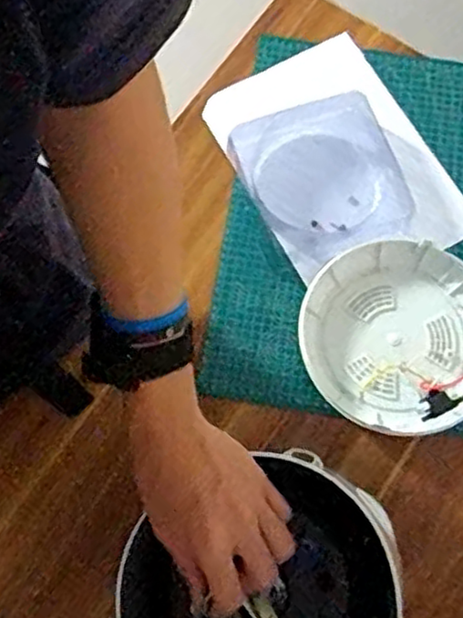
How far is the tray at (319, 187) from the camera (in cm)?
77.9
